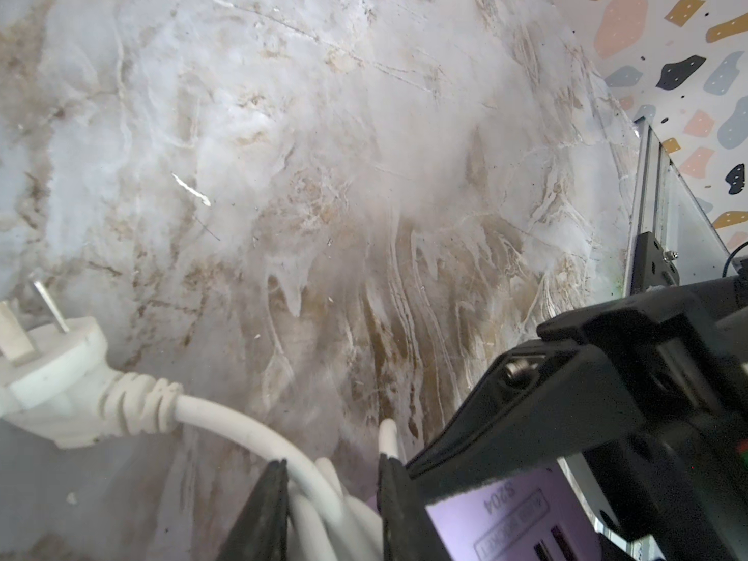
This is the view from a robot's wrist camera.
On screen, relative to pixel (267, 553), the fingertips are higher.
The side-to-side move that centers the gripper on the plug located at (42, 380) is 71 mm left.
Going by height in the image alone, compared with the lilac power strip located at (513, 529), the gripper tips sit higher.
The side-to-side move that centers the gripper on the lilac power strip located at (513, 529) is 56 mm right.
